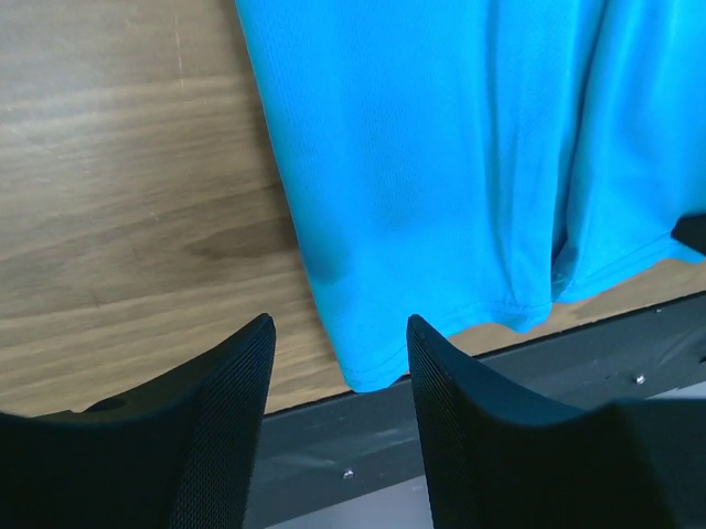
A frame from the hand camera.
1. Tell me whether the cloth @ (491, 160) sits left of the fingers.
no
2. In the direction the fingers point, how far is the cloth ahead of the jaws in inches? Round it.
2
